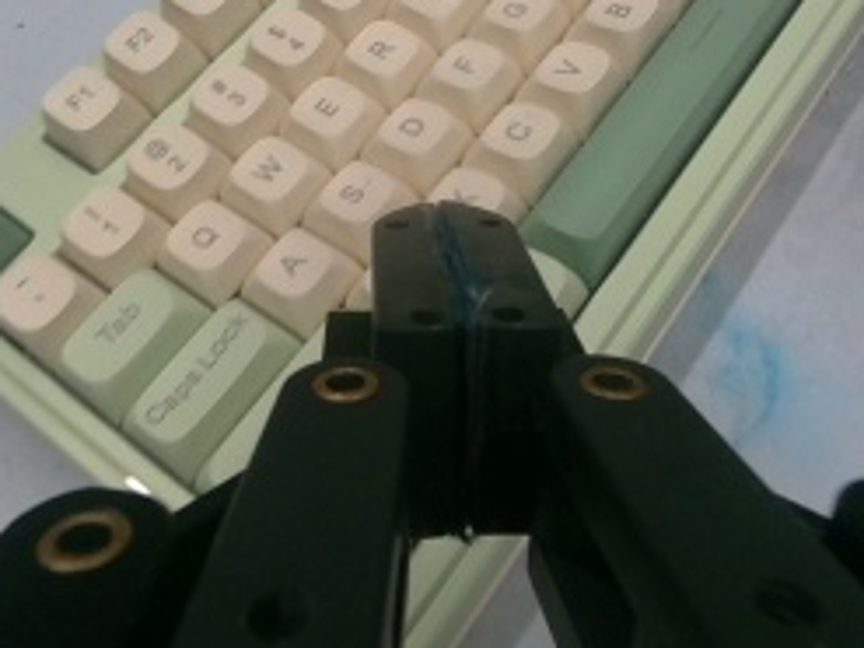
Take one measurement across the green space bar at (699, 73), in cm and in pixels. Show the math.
Real size ≈ 1.8 cm
Edge pixels: (662, 46), (733, 97)
Size in pixels = √((733 - 662)² + (97 - 46)²) = 87 px
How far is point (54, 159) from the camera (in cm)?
16.8
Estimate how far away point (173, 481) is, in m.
0.13
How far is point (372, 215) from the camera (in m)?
0.14
